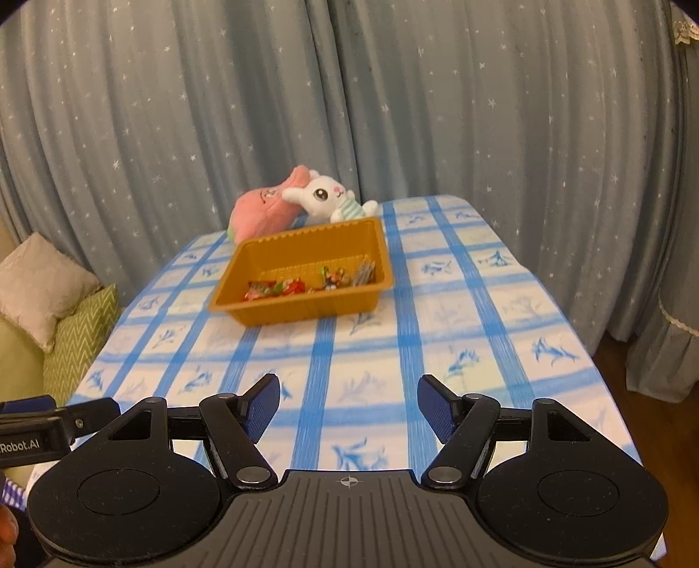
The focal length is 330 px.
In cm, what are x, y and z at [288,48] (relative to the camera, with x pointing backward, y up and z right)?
(-60.7, 61.7, -14.8)

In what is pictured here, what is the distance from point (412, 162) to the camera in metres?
0.834

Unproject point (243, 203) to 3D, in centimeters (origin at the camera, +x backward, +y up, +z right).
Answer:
(-68.3, 22.2, -23.7)

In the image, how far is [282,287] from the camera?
0.505 m

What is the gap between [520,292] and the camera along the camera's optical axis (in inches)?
17.47

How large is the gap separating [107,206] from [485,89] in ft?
4.207

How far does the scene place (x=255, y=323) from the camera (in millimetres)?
488

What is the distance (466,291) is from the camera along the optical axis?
0.472 meters

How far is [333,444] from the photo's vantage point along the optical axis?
1.005ft

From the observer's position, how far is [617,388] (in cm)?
97.9

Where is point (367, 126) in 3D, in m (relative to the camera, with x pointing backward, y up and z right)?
(-0.769, 0.462, 0.046)

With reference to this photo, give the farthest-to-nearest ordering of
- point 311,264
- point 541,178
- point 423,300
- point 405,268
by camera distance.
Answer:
1. point 541,178
2. point 311,264
3. point 405,268
4. point 423,300

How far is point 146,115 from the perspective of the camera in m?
0.723

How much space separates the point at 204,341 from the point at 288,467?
276 mm

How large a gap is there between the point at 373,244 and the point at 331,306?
16.2 cm

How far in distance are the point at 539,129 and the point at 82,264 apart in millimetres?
1740

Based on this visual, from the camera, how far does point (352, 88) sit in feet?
2.365

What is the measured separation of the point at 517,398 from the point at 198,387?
396 mm

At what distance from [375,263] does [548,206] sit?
80.0cm

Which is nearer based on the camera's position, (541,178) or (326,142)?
(326,142)

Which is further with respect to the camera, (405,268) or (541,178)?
(541,178)

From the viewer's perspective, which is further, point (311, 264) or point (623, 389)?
point (623, 389)

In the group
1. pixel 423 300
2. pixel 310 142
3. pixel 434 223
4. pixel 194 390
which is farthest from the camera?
pixel 310 142
